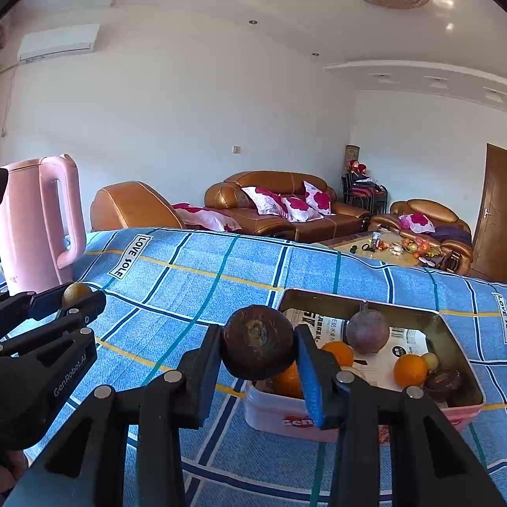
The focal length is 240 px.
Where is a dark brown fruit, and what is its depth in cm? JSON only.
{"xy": [256, 345], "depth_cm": 10.4}
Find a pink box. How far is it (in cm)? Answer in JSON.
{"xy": [269, 412], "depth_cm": 13.9}
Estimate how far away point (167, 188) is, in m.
2.205
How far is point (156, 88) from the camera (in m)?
1.686
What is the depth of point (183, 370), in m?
0.081
